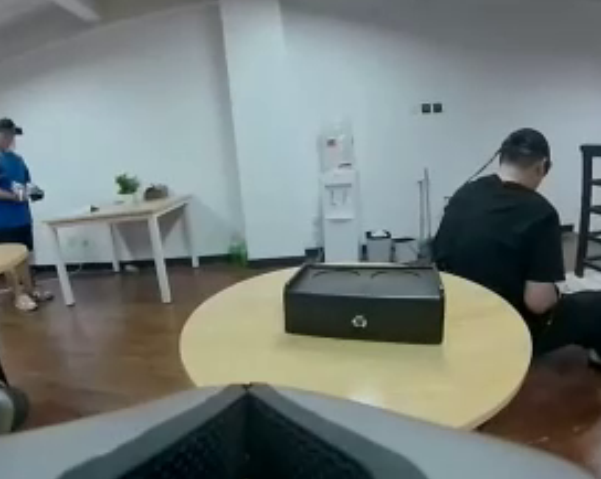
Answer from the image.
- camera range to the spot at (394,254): 294 cm
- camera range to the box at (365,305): 50 cm
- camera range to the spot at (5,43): 258 cm
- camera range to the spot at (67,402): 127 cm
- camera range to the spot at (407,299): 48 cm
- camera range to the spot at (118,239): 320 cm
